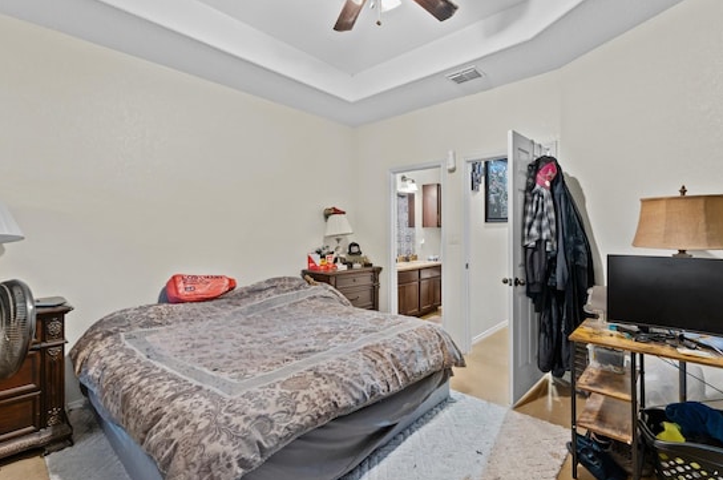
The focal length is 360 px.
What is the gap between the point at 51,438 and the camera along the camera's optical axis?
2225mm

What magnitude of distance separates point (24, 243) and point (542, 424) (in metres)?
3.68

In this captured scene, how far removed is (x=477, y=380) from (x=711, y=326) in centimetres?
181

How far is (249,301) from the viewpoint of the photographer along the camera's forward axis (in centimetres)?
310

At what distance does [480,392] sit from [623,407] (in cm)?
105

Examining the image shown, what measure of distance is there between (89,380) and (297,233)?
2266 mm

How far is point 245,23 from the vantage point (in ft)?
9.33

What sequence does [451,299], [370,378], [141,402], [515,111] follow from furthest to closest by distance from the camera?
[451,299], [515,111], [370,378], [141,402]

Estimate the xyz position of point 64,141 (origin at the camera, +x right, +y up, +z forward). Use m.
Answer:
(-2.12, 0.71, 2.65)

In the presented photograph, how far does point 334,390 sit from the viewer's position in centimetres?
171

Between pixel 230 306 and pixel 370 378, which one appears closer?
pixel 370 378

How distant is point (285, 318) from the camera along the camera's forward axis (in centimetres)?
279

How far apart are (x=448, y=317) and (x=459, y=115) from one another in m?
2.19

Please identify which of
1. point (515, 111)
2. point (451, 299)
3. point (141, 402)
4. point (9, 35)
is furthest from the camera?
point (451, 299)

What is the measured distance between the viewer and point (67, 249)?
2670 mm

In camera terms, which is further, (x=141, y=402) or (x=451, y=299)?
(x=451, y=299)

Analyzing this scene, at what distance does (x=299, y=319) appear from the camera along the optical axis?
2743mm

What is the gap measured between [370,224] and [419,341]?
95.7 inches

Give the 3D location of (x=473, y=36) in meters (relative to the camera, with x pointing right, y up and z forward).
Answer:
(0.92, 1.66, 2.80)

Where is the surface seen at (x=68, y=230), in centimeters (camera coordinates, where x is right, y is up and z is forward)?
(-209, 7, 268)

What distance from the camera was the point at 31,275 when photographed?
2546mm

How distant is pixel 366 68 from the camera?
11.7 feet
